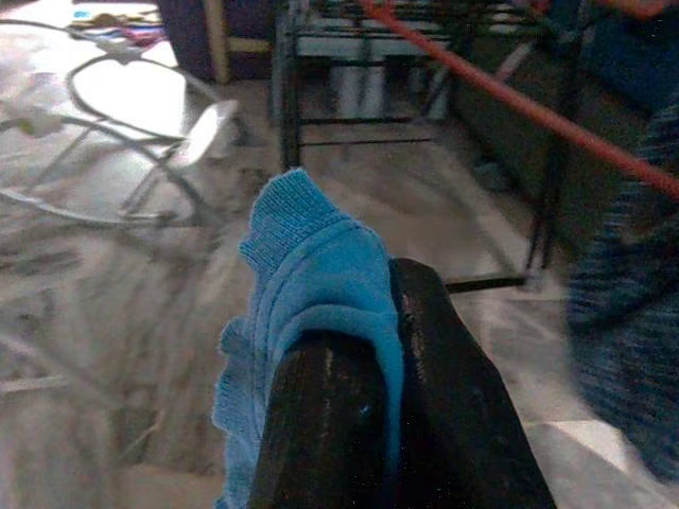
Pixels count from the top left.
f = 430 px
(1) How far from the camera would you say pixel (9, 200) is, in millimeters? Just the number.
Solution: 955
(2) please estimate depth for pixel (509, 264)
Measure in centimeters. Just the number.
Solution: 105
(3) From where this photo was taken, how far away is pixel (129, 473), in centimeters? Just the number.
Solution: 65
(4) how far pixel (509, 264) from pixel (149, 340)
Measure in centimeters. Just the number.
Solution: 82
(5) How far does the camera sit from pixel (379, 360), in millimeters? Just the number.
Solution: 60
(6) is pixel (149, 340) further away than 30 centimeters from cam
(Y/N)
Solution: Y.
